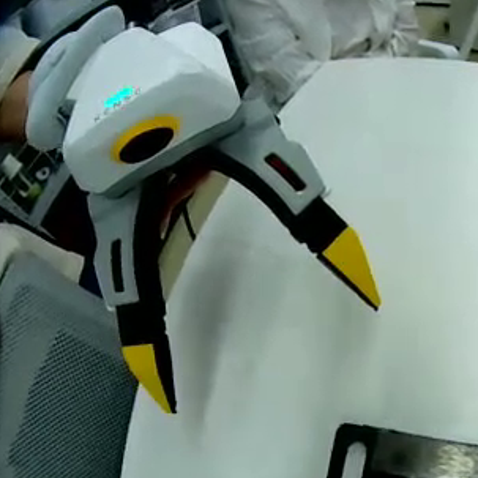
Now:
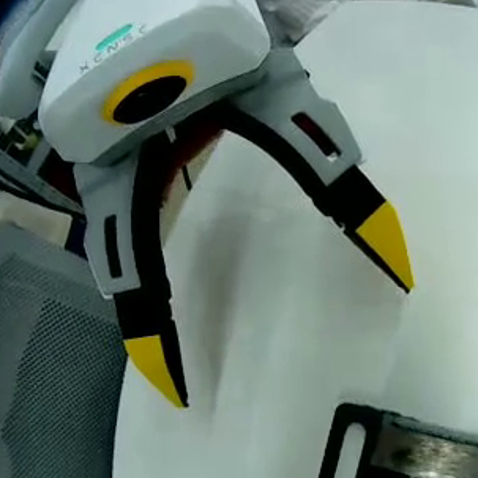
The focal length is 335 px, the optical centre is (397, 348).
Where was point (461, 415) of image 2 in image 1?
[454, 426]
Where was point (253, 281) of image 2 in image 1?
[250, 317]
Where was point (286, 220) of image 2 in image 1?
[279, 260]
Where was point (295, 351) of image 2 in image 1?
[293, 378]
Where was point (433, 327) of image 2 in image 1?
[420, 347]
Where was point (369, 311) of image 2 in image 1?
[360, 337]
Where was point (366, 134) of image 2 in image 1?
[348, 180]
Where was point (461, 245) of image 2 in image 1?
[440, 271]
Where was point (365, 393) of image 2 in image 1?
[360, 413]
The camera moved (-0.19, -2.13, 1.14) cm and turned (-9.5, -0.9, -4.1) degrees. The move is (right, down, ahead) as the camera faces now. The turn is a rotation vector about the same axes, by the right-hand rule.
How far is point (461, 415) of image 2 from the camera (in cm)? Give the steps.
Same point in image 1: (454, 426)
Lens distortion: small
Without the rotation = (454, 426) rotated by (9.5, 0.9, 4.1) degrees = (454, 373)
Parallax in y = 373 − 415 = -42 px
Pixels from centre = 373 − 348 = 25 px
Depth = (focal length × move down − pixels from centre × move ahead) ÷ parallax = (335 × (-2.13) − 25 × 1.14) ÷ (-42) = (-713.55 − 28.5) ÷ (-42) = -742.05 ÷ (-42) = 17.7 cm
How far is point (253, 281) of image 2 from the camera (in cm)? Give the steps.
Same point in image 1: (250, 317)
Lens distortion: too large to triangulate
Depth by eye ≈ 20.3 cm
